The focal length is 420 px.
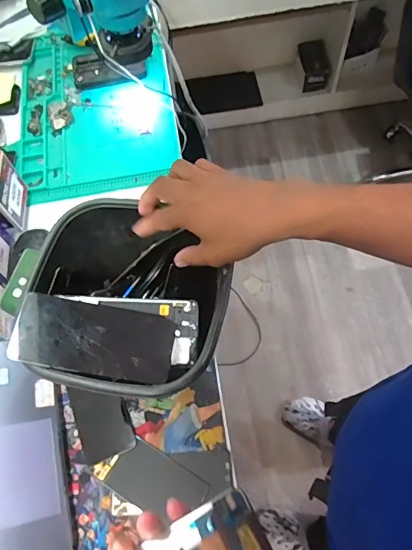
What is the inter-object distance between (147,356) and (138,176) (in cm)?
44.2

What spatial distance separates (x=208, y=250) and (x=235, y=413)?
1029 mm

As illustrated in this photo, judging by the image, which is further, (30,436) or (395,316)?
(395,316)

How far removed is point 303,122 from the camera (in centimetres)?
184.3

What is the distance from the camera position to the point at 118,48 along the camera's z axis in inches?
27.97

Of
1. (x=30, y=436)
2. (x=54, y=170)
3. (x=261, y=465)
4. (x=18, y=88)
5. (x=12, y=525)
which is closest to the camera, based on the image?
(x=12, y=525)

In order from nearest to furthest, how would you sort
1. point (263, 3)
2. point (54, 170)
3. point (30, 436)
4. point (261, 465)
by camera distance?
point (30, 436), point (54, 170), point (263, 3), point (261, 465)

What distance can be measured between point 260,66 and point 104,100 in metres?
1.254

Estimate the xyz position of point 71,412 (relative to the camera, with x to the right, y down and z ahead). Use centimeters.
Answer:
(-19.5, 19.8, 60.4)

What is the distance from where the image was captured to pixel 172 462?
0.563 metres

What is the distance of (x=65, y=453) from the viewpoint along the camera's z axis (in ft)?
1.893

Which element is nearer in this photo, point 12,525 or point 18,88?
point 12,525

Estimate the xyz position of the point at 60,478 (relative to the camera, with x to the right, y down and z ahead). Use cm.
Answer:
(-19.1, 26.9, 55.0)

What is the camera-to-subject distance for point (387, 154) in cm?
175.4

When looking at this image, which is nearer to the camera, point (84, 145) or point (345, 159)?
point (84, 145)

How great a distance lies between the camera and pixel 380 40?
1.718 meters

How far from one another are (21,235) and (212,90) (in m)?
1.305

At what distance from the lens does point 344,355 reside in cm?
143.6

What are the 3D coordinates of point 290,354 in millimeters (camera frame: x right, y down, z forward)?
(285, 267, 1411)

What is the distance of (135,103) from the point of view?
0.843 meters

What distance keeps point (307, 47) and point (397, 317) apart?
1.171 metres

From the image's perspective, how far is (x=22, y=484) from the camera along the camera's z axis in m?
0.530

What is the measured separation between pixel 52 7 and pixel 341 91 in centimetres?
137.2
